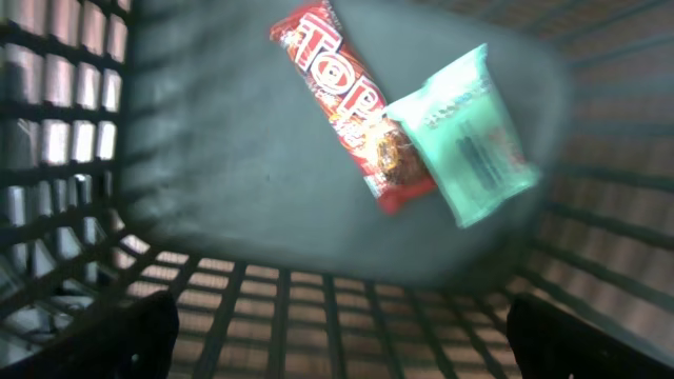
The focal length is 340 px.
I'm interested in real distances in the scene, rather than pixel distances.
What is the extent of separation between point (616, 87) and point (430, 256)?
19.2 centimetres

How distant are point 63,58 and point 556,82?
356 millimetres

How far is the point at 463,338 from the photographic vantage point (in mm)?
244

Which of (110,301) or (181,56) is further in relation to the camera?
(181,56)

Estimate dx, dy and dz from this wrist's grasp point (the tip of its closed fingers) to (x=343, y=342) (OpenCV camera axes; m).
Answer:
(0.004, 0.062, 0.118)

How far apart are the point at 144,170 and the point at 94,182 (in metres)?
0.04

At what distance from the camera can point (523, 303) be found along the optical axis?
0.09 meters

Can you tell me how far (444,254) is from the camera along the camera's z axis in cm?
30.7

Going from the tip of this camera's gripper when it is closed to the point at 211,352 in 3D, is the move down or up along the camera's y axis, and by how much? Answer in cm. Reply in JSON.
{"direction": "down", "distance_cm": 5.3}

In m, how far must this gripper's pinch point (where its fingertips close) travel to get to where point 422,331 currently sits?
0.17

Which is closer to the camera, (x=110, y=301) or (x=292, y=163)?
(x=110, y=301)

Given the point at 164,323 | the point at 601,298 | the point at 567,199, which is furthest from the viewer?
the point at 567,199

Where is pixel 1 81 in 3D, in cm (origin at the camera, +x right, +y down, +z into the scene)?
(-15.8, -5.1, 15.9)

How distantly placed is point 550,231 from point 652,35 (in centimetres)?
15.6

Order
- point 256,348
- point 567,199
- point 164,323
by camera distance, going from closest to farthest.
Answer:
1. point 164,323
2. point 256,348
3. point 567,199

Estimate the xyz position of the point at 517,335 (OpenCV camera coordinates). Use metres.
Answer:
(0.048, 0.039, 0.091)

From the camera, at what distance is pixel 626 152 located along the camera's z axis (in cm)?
24.2

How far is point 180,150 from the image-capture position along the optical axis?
270 mm

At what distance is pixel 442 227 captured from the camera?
0.30 m

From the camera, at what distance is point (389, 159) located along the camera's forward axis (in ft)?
0.91

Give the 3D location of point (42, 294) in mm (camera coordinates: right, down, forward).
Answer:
(-162, 57, 185)

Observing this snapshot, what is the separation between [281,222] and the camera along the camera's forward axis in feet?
0.95

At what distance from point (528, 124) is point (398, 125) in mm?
122

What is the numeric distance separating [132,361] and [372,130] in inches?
8.82

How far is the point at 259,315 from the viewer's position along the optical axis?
0.717ft

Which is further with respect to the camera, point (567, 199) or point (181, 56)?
point (567, 199)

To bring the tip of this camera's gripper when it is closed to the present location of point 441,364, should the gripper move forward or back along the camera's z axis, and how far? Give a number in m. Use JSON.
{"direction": "forward", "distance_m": 0.119}
